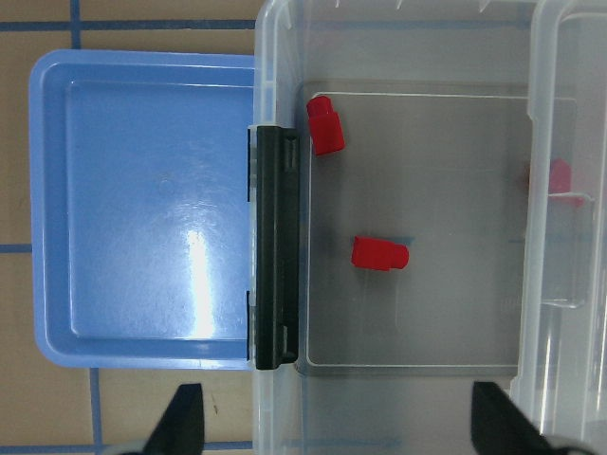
The estimated depth of the spot at pixel <474, 78> from the camera is forty-eight centimetres.
The actual distance between the spot at pixel <297, 106> and the spot at pixel <409, 91> is close to twelve centimetres.
The distance separating the spot at pixel <275, 209> and the spot at pixel <39, 319> is roughly thirty-two centimetres.
Of the spot at pixel <275, 209> and the spot at pixel <409, 91>, the one sitting further away is the spot at pixel <409, 91>.
Out of the spot at pixel <161, 424> and the spot at pixel <297, 106>, the one further from the camera is the spot at pixel <297, 106>.
Looking through the camera, the spot at pixel <193, 96> is about forty-eight centimetres away.
As far as I can tell, the spot at pixel <39, 319> is forty-seven centimetres from the camera.
